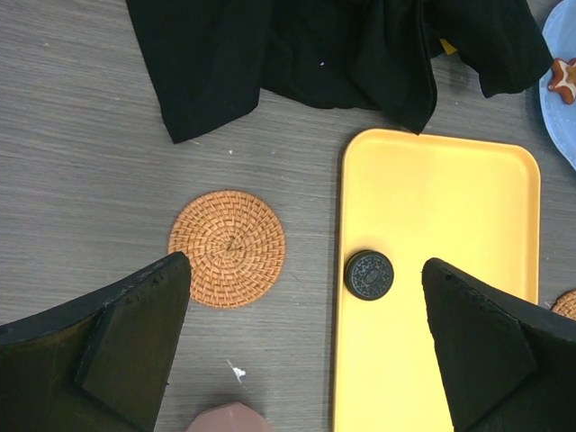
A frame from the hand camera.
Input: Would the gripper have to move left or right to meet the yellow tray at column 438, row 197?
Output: right
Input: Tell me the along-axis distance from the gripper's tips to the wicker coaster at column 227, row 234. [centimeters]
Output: 11.5 centimeters
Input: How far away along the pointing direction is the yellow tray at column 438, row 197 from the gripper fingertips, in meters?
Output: 0.179 meters
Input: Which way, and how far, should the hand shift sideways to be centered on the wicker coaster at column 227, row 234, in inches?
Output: left: 2.6 inches
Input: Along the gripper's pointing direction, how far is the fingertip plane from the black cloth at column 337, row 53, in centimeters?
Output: 24.2 centimeters
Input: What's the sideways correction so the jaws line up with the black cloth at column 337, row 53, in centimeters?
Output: right: 2.6 centimeters
